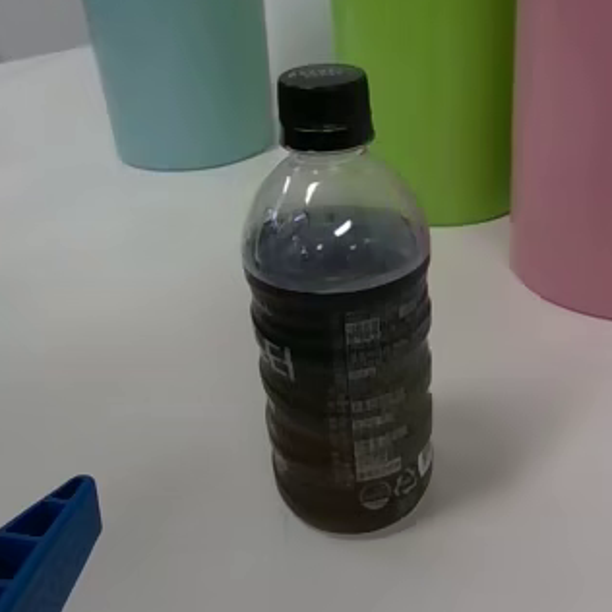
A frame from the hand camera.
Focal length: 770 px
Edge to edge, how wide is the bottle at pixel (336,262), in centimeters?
6.4 centimeters

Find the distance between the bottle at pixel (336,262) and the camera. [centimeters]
25.2 centimeters

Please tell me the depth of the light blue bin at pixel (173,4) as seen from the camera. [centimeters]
60.4 centimeters

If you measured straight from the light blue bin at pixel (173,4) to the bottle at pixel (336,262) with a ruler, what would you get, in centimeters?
43.7 centimeters

